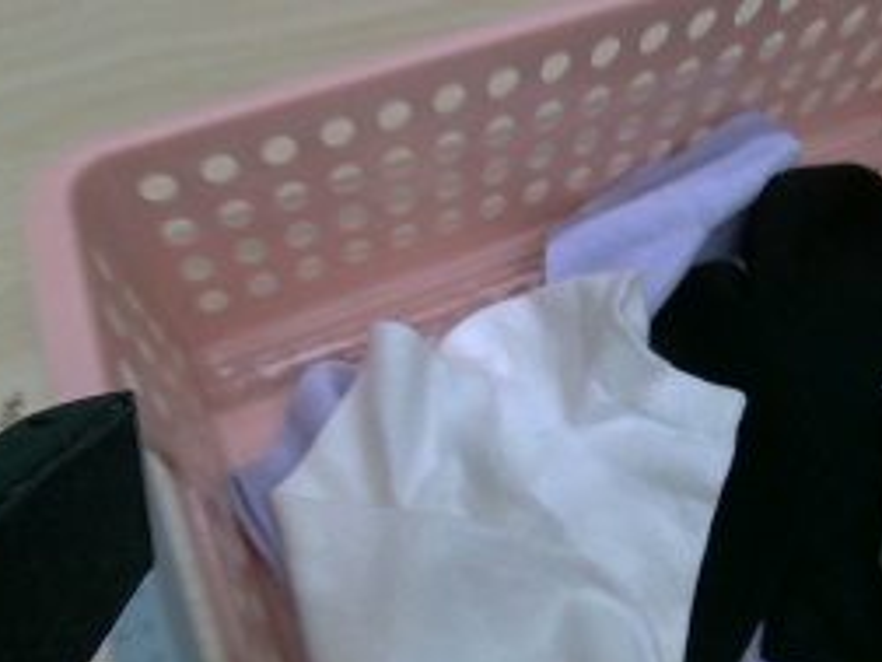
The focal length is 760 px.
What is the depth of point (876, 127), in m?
0.279
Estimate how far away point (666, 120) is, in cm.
23.7
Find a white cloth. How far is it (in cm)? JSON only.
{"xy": [498, 495], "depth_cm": 20.2}
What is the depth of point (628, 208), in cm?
23.2
